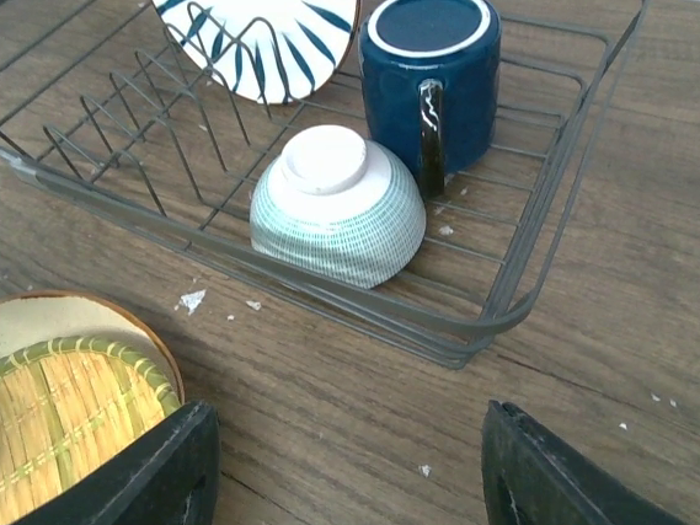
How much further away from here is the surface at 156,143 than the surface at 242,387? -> 120 millimeters
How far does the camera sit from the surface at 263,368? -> 284 millimeters
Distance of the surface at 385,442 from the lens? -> 256 millimeters
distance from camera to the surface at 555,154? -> 352 millimeters
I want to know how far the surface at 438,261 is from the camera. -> 312 millimeters
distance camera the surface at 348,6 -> 326 millimeters
